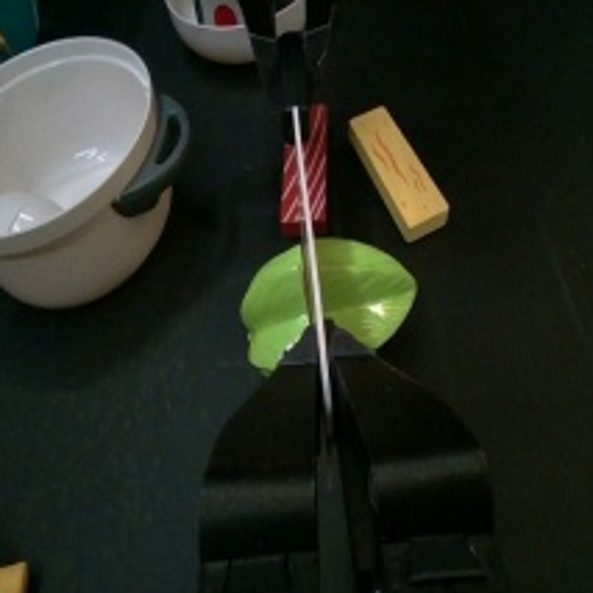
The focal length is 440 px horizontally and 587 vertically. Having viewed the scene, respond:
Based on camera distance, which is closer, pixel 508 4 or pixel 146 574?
pixel 146 574

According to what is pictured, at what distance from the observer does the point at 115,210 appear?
20.4 cm

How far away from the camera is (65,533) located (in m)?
0.184

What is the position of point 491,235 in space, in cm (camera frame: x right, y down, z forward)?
(10.2, -2.4, 22.4)

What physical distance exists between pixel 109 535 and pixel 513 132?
264 mm

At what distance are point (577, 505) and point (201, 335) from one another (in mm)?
171

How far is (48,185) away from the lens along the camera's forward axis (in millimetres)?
268

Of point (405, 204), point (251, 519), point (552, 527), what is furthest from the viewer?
point (405, 204)

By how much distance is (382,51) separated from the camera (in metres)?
0.302

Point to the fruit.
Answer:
(318, 182)

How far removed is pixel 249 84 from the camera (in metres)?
0.301

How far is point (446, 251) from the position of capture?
223 millimetres

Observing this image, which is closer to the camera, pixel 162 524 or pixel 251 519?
pixel 251 519

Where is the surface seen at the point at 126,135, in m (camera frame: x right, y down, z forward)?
(-0.102, -0.073, 0.263)

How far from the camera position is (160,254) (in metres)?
0.243

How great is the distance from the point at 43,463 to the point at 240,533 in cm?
16.5

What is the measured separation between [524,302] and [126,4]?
0.350 meters

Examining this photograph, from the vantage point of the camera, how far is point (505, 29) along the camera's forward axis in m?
0.298
